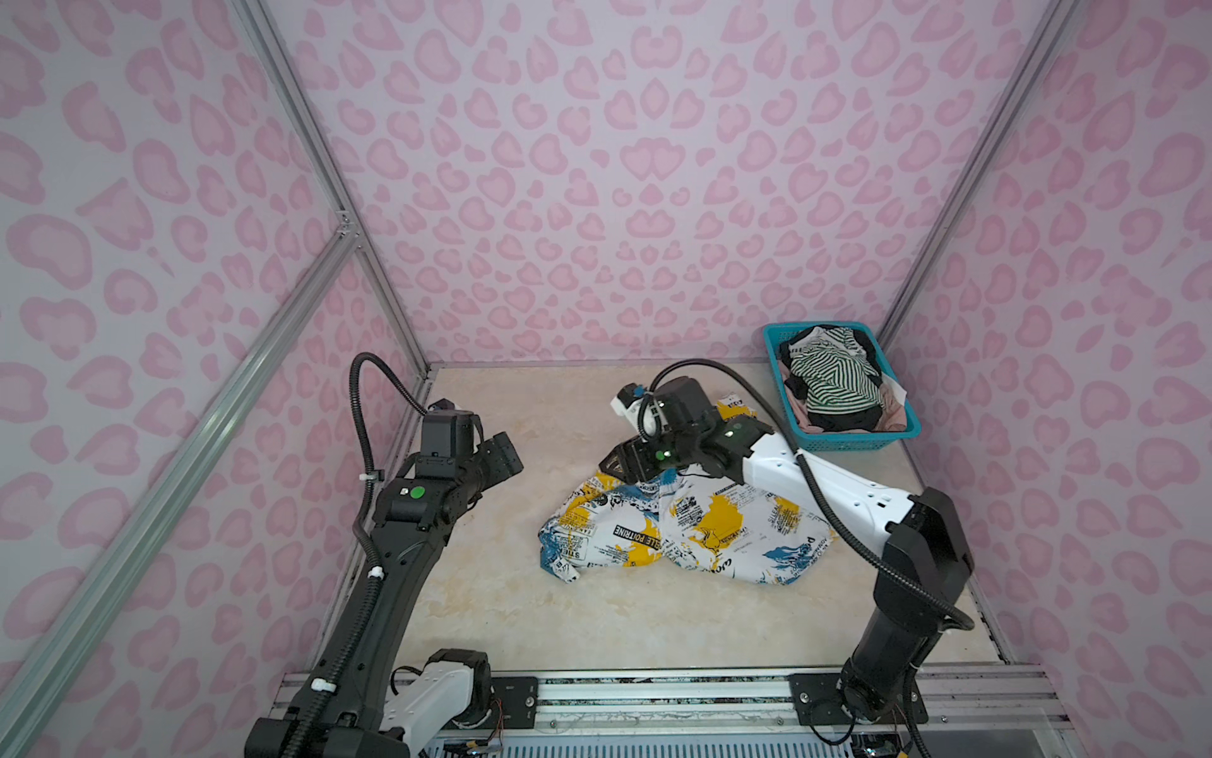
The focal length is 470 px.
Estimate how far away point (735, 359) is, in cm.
127.1
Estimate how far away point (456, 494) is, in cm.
53.6
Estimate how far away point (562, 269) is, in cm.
106.0
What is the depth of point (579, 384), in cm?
120.4
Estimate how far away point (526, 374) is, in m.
1.22
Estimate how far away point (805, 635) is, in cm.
81.2
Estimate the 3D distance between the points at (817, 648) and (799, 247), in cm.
79.1
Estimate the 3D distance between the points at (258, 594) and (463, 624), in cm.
31.5
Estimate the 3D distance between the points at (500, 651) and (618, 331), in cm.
74.3
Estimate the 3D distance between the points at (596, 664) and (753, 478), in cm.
44.9
